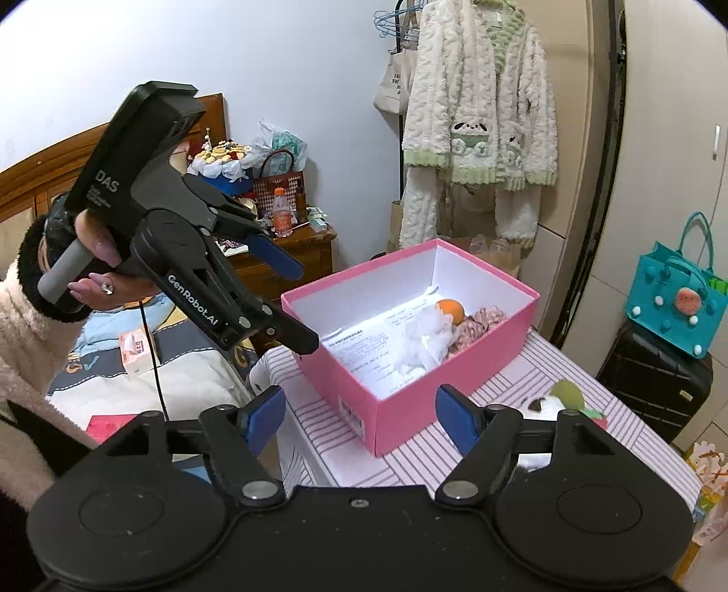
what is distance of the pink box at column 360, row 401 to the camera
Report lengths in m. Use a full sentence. The pink box at column 360, row 401 appears at a camera distance of 0.31 m.
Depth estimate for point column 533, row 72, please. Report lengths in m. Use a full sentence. Measured from the camera, point column 533, row 72 is 0.75 m away.
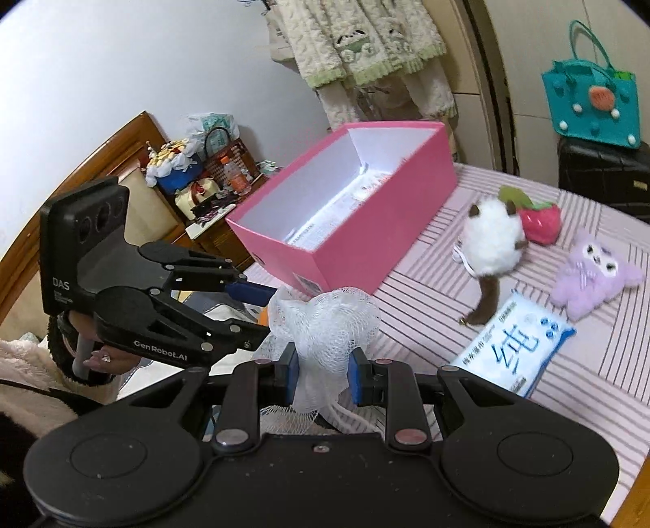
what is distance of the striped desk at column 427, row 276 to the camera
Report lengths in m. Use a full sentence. The striped desk at column 427, row 276 appears at a camera distance of 0.33 m.
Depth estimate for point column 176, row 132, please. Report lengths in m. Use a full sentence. Measured from the camera, point column 176, row 132 is 1.13 m away.
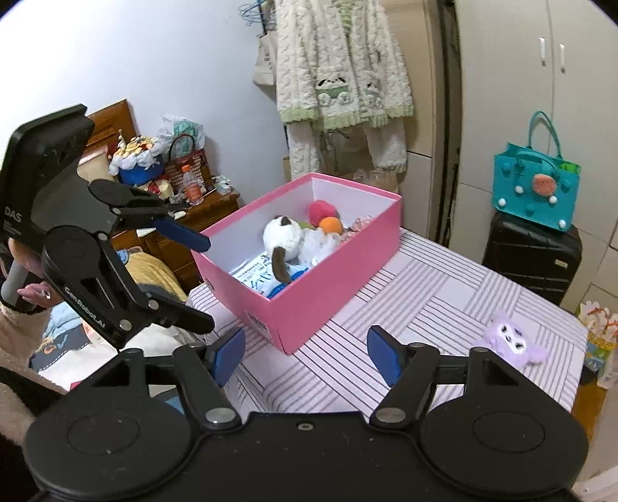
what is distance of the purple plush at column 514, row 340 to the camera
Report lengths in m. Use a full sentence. The purple plush at column 514, row 340 appears at a camera distance of 0.27 m.
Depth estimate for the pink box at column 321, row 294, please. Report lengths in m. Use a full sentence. Measured from the camera, the pink box at column 321, row 294 is 0.35 m away.
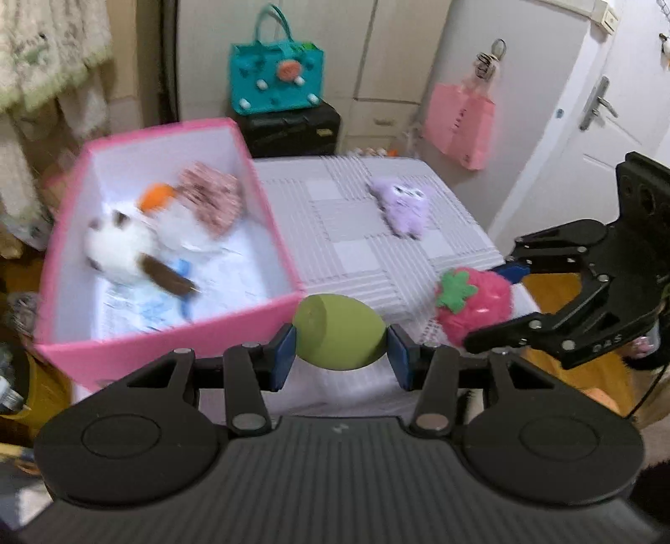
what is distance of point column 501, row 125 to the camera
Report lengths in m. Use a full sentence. Point column 501, row 125 appears at a camera distance of 0.88 m.
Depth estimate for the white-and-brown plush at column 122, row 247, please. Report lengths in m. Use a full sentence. Measured from the camera, the white-and-brown plush at column 122, row 247 is 0.24 m away.
